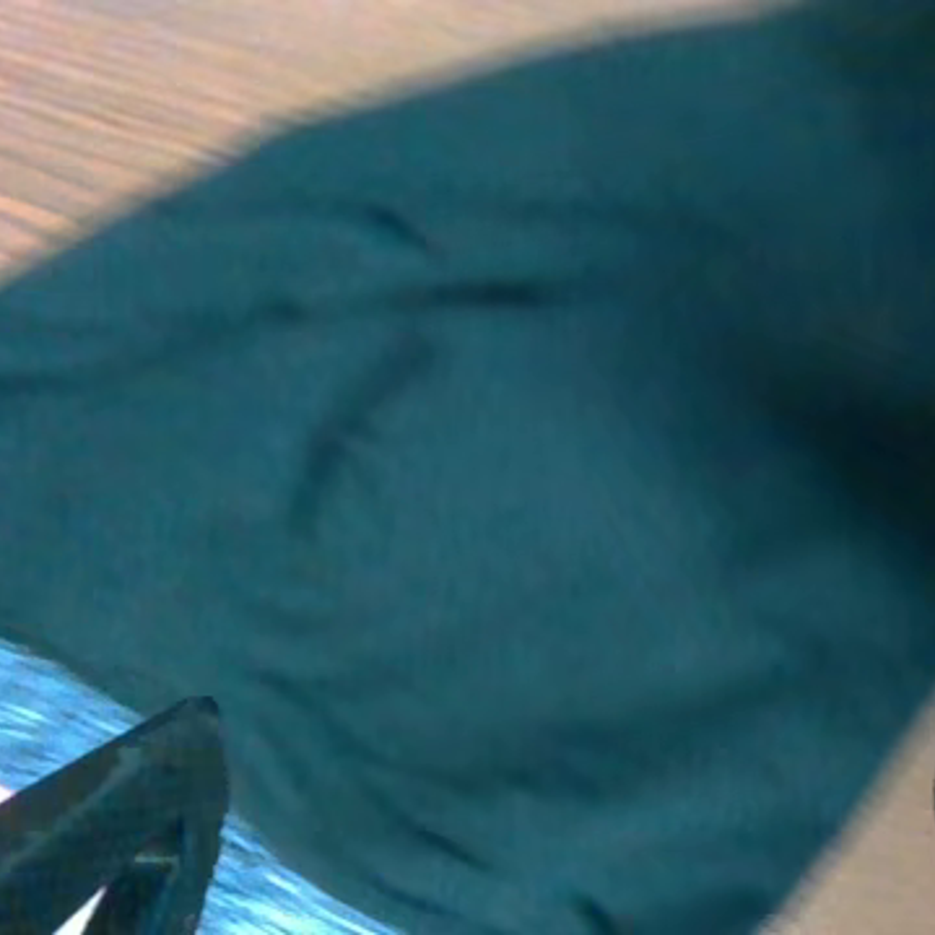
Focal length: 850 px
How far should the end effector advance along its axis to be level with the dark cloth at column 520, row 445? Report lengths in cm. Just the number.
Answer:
18.2
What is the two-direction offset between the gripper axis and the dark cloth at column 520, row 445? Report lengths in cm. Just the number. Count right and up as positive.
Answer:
[-2.2, -3.8]
